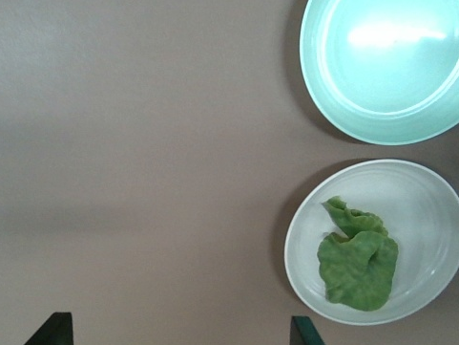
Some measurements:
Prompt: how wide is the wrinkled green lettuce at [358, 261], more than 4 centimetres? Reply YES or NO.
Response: YES.

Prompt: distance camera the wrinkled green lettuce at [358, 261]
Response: 399 millimetres.

